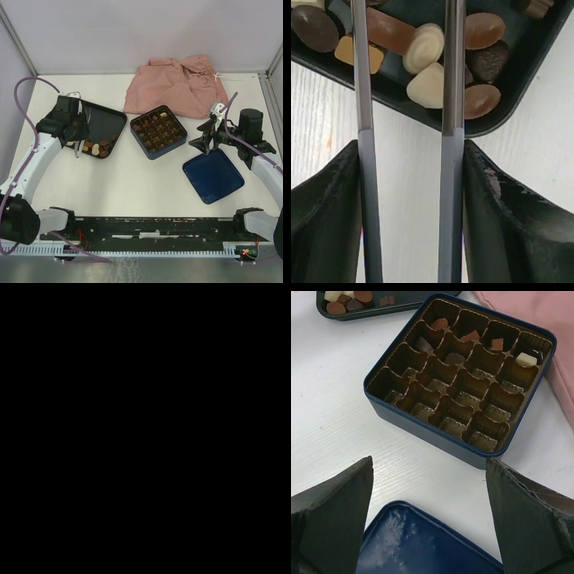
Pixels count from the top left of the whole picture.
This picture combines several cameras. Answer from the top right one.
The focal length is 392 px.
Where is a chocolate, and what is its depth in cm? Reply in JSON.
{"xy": [424, 49], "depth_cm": 27.2}
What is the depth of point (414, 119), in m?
0.274
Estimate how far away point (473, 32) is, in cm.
26.8
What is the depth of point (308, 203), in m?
0.085
